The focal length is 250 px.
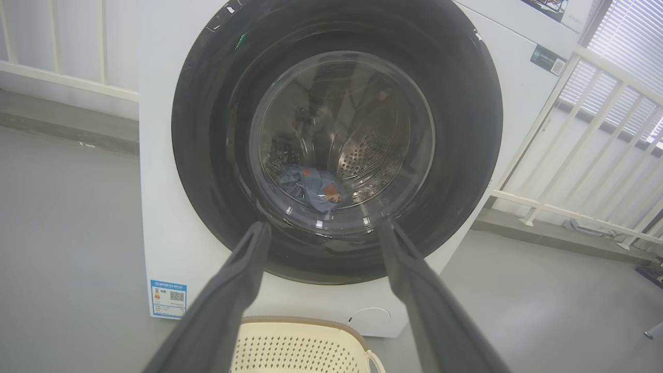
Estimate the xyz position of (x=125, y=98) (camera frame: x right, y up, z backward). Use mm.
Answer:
(-779, 316, -925)

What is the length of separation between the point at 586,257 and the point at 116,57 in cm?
224.5

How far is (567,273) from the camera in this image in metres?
1.12

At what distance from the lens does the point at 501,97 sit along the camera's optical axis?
0.34 meters

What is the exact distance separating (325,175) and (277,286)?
23.5 centimetres

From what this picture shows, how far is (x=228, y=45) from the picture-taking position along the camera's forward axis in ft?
0.91

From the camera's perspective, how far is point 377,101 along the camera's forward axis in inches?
15.27

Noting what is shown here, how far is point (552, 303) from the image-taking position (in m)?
0.91

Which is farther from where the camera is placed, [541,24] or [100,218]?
[100,218]

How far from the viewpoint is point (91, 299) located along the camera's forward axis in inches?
19.90

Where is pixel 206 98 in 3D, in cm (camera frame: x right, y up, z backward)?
(-15.0, 9.9, -30.0)

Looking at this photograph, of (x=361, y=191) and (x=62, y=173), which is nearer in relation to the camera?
(x=361, y=191)

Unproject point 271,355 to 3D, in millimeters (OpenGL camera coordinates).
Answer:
(-113, -335, -474)

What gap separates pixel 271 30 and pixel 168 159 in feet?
0.75

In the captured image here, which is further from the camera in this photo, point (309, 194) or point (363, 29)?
point (309, 194)

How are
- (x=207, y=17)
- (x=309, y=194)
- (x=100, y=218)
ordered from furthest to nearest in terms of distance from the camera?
(x=100, y=218) > (x=309, y=194) > (x=207, y=17)

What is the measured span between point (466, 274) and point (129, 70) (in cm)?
148.0

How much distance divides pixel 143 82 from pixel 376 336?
669mm

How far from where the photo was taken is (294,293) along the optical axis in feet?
1.64

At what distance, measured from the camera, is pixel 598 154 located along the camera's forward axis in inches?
43.81

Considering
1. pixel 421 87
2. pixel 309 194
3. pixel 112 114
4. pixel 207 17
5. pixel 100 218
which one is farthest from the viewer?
pixel 112 114

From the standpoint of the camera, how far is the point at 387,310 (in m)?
0.55

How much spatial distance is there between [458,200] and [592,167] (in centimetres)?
129.3
